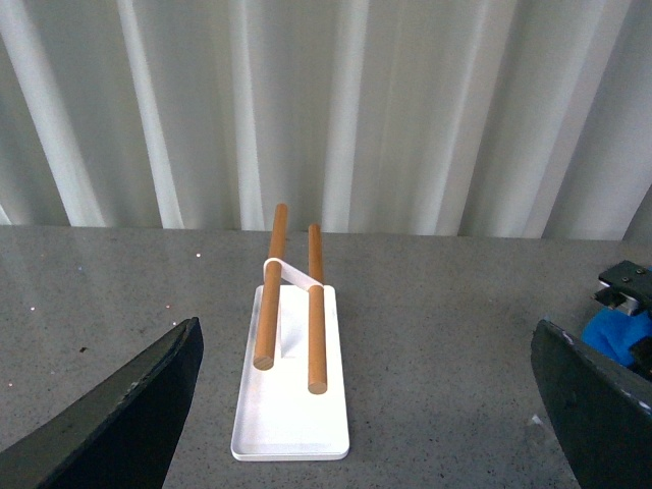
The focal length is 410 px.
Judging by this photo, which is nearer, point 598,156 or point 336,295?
point 336,295

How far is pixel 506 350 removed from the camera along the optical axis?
49.3 cm

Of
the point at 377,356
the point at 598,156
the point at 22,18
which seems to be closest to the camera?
the point at 377,356

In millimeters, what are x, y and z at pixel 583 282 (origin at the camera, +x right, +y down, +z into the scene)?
(400, 49, 626)

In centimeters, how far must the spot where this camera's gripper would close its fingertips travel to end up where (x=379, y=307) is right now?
46.1

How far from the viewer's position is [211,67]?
0.603 meters

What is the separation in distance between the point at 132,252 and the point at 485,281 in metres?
0.555

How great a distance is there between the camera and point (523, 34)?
57.4 cm

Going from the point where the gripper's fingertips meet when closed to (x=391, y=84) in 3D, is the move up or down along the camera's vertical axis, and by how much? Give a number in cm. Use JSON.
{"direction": "up", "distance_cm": 26.8}

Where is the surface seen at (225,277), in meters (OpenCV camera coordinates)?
(-0.148, 0.039, 0.598)

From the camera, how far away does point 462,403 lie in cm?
42.2

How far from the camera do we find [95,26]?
1.856ft

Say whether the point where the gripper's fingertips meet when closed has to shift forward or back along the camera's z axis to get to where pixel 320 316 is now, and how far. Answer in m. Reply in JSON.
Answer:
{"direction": "forward", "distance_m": 0.263}

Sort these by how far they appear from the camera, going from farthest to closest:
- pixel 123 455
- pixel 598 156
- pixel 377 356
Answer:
pixel 598 156
pixel 377 356
pixel 123 455

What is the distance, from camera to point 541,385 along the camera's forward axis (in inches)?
3.78

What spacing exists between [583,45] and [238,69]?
476mm

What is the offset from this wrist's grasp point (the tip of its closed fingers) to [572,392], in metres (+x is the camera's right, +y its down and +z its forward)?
(0.043, 0.009, -0.016)

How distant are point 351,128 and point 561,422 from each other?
57.3 cm

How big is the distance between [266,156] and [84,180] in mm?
302

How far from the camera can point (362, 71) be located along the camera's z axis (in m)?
0.567

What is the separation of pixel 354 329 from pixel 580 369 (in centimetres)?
43.9

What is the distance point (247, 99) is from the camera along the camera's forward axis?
23.19 inches

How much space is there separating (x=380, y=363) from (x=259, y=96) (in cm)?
40.4

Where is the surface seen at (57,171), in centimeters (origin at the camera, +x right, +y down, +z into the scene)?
(-43.5, -12.9, 65.2)

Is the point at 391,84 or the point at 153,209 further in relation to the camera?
the point at 153,209

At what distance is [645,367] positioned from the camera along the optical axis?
36.8 centimetres

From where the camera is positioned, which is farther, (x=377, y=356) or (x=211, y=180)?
(x=211, y=180)
